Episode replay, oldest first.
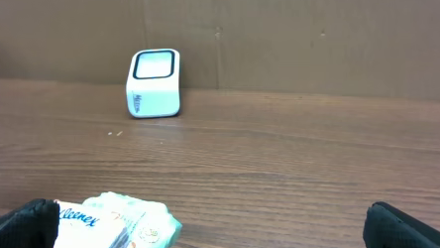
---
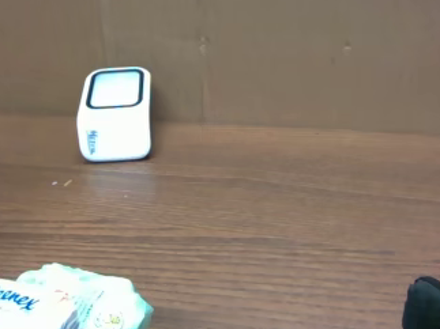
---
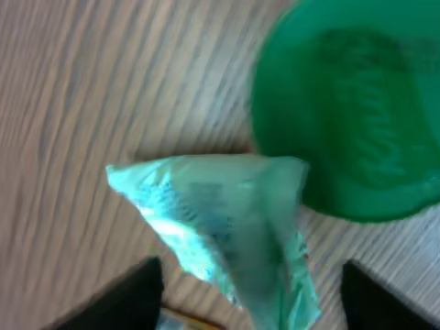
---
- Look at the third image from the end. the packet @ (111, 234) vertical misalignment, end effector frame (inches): 2.5 down
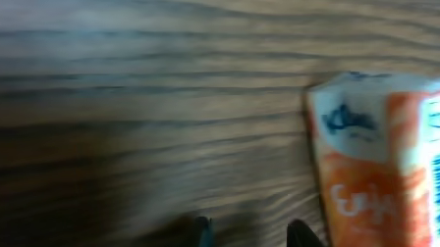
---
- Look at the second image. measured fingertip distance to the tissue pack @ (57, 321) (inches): 3.8
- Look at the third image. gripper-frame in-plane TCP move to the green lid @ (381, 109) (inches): 2.6 right and 1.3 up
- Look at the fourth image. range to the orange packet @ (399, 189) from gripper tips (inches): 1.8
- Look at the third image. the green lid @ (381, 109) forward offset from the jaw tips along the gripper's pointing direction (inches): 3.1
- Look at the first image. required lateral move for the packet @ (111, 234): left
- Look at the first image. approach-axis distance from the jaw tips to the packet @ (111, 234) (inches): 2.0
